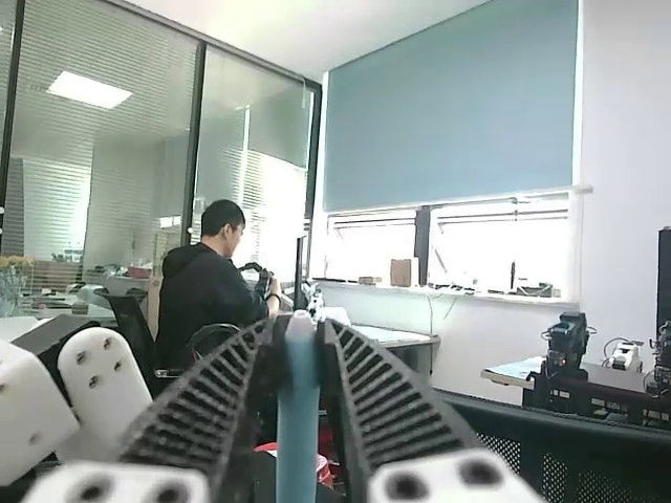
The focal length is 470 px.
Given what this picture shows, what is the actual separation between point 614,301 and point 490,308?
24.75 inches

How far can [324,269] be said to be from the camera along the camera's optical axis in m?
3.543

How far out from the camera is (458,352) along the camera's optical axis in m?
2.703

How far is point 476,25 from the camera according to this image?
2694 mm

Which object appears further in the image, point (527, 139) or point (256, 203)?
point (256, 203)

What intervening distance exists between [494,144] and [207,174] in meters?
1.802

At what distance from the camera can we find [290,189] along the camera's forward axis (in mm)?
3530

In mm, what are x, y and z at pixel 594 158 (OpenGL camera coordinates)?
(1229, 406, -2216)

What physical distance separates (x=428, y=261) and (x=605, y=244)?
0.992 m

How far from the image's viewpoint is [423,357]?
9.254 ft

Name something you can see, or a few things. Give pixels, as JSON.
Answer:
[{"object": "blue pen", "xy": [297, 419]}]

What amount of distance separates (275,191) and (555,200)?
6.137 ft

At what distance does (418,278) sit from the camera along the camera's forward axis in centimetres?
296.5

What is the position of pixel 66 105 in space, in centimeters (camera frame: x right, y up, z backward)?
(-145.2, 77.9, -263.7)

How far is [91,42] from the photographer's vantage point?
8.844 ft

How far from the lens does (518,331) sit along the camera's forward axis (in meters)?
2.470

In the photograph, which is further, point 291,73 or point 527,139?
point 291,73
